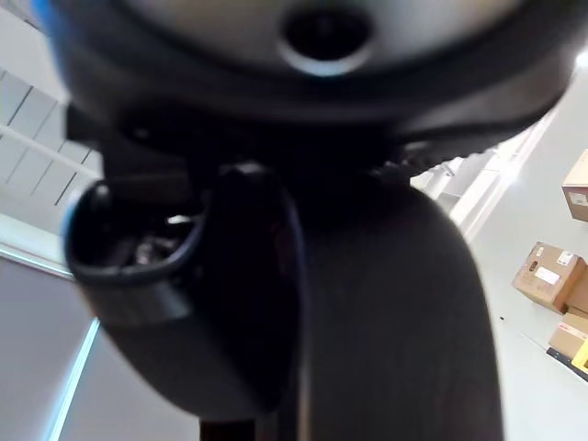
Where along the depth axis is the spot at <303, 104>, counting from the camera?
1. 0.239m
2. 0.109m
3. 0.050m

3

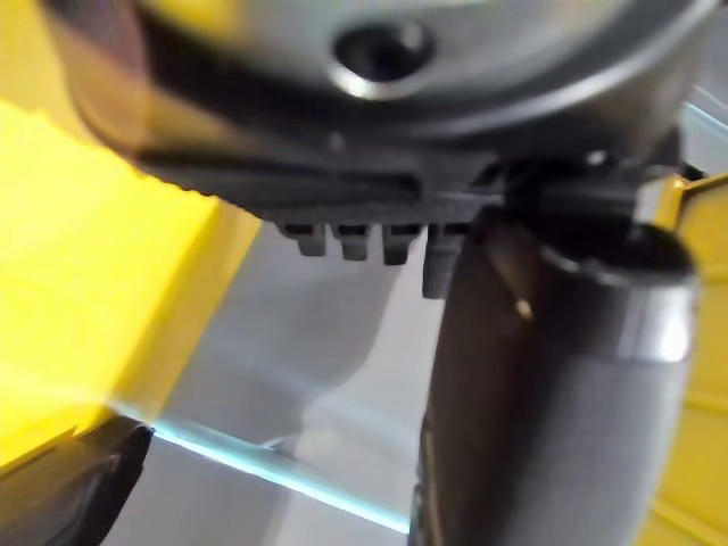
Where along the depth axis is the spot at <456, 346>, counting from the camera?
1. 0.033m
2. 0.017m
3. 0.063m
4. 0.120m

3

